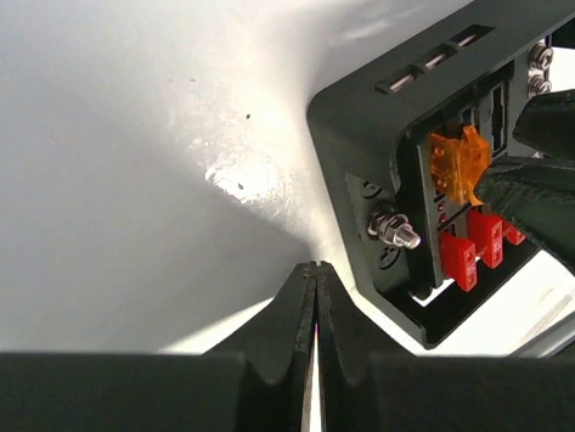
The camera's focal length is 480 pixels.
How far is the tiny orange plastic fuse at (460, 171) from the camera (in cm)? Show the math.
Real size ≈ 1.8 cm
Edge pixels: (460, 139), (460, 202)
Size in pixels = 202 − 139 = 63 px
Distance from the camera = focal length × real size ÷ size in pixels = 480 × 1.8 ÷ 63 = 13.7 cm
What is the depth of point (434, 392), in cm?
3.2
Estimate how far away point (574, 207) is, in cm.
10.1
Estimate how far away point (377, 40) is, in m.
0.14
